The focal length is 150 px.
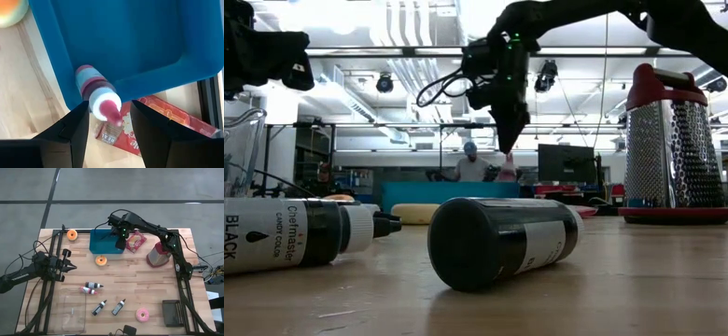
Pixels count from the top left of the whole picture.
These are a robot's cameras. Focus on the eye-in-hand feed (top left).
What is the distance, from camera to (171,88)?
0.615ft

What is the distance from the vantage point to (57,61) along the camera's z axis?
0.169m

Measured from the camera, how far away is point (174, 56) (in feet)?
0.785

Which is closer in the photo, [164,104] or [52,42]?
[52,42]

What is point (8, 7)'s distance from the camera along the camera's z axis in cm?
17.1

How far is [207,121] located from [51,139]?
0.284 m

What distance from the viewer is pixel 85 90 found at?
0.153 metres

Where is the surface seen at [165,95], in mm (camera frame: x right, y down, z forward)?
(86, 18, 254)

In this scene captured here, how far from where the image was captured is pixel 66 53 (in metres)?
0.218

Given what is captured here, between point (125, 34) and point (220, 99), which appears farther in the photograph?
point (220, 99)

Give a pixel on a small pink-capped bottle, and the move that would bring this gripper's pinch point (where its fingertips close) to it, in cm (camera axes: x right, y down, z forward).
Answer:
[99,94], offset (-1.2, -1.0, 2.1)

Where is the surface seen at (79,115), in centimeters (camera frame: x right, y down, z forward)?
(-1.7, 1.7, 7.9)

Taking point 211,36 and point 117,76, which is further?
point 117,76

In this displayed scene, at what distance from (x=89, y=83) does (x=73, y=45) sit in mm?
89

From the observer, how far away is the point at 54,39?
0.189 m

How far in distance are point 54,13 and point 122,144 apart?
22.5 cm

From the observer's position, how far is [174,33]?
0.231 meters

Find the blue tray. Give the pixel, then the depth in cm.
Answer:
(137, 42), 22.9 cm

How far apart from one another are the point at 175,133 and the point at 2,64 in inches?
9.58
